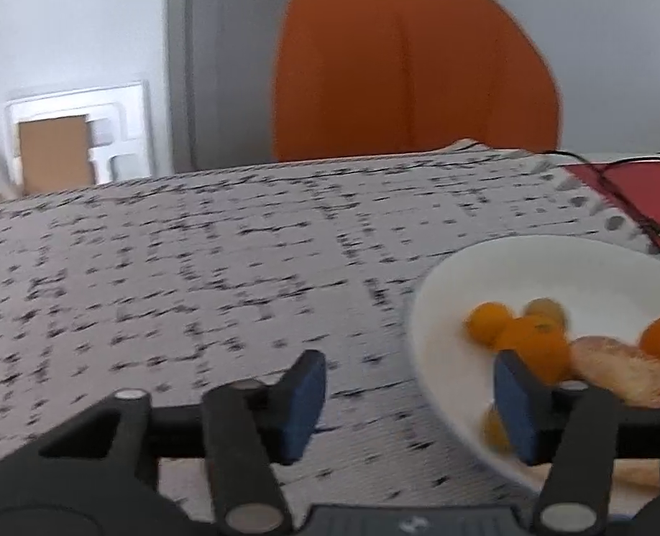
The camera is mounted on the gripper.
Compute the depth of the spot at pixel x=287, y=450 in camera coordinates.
~9.9 cm

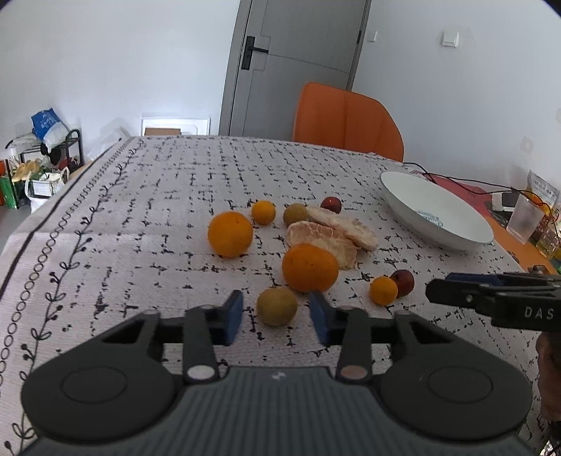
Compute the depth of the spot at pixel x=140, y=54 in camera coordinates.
~116.7 cm

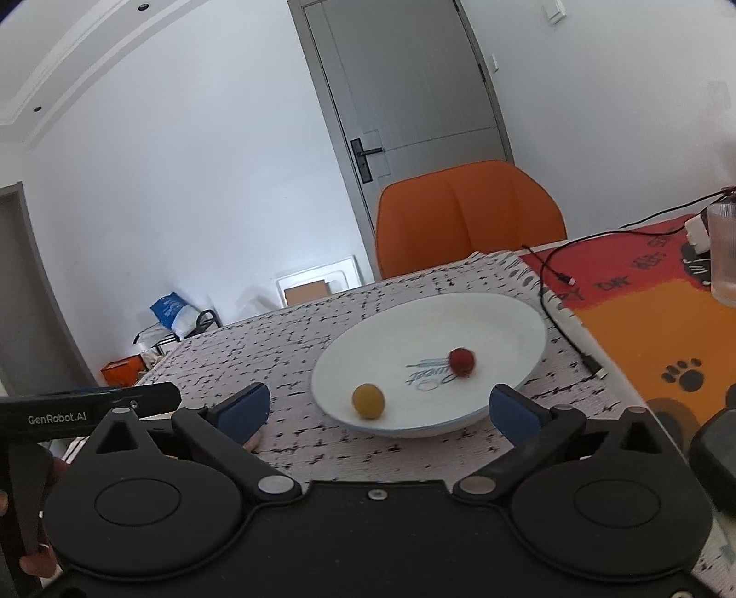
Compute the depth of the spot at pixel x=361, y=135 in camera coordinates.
~159.5 cm

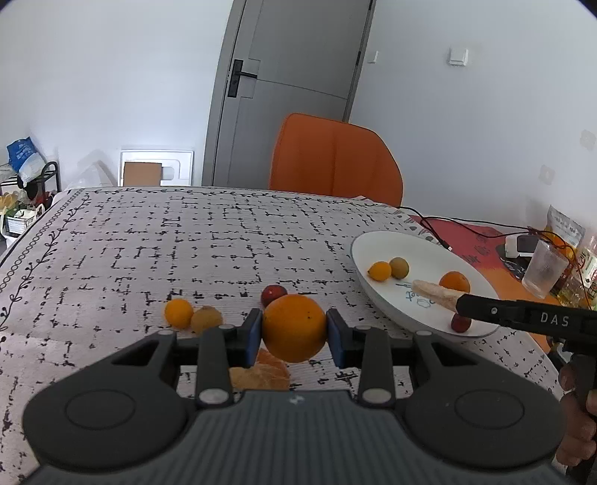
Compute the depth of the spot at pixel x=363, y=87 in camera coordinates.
~150.9 cm

